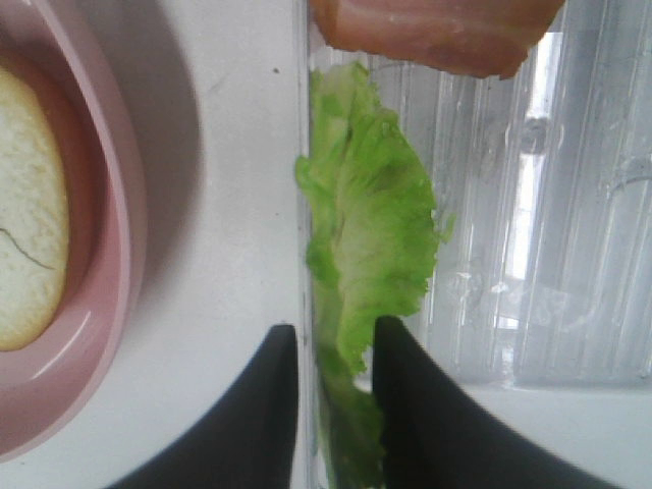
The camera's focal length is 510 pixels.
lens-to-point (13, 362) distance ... 18.4 cm
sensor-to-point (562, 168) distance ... 15.6 cm
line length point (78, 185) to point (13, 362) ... 8.2 cm
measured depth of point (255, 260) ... 17.3 cm
